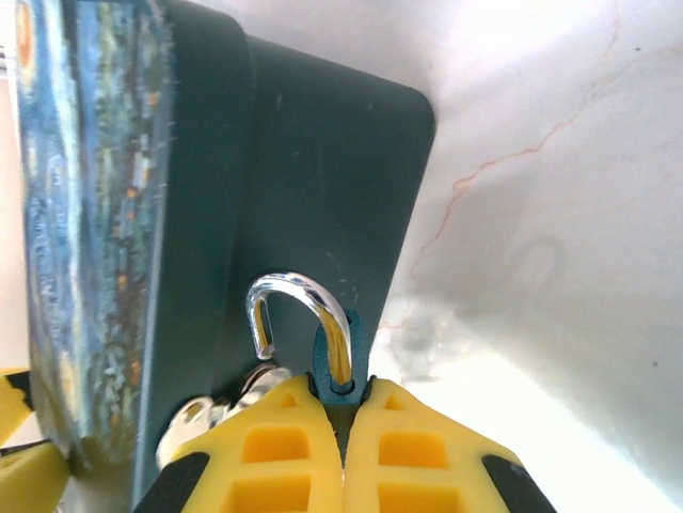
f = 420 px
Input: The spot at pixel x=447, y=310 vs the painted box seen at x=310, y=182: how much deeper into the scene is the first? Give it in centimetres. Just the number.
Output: 2.7
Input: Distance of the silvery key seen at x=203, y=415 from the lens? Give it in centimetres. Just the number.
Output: 9.1
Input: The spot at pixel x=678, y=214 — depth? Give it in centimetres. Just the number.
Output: 7.8
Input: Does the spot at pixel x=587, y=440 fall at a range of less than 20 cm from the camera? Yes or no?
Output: Yes.
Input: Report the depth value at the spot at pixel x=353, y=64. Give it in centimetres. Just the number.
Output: 13.4
